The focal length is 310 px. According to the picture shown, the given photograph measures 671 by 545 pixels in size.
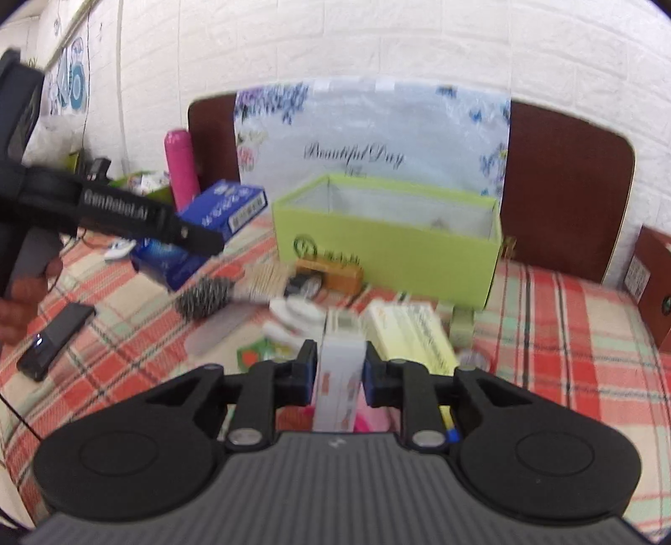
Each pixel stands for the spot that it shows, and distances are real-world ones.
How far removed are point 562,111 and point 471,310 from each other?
0.323 m

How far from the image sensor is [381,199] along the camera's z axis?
1.574 feet

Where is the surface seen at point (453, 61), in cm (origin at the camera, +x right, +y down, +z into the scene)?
(17.2, -30.6, 35.6)

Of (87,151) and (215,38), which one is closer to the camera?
(215,38)

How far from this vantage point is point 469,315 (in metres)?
0.285

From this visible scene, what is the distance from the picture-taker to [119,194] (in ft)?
0.365

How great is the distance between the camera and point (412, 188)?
449 mm

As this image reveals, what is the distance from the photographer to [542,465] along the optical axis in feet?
0.131

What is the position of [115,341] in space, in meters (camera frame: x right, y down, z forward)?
(-0.255, 0.081, 0.289)

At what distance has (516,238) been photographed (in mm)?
415

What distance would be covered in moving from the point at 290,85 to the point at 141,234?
0.455 metres

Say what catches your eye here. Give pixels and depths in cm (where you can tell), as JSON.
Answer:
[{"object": "white-and-orange medicine box", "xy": [339, 377], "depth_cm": 11.6}, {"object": "wooden block", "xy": [331, 273], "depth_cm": 36.7}, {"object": "green box", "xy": [389, 247], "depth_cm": 34.1}, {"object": "steel scourer", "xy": [206, 295], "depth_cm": 31.8}, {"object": "pale yellow box", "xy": [413, 335], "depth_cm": 23.8}, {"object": "phone", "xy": [55, 335]}]

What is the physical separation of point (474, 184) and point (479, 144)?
0.195 feet

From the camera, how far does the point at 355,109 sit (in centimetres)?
43.6

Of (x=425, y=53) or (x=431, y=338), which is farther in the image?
(x=425, y=53)

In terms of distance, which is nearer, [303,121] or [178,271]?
[178,271]

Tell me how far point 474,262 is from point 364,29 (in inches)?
15.54

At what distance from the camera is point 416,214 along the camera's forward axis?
1.523 ft
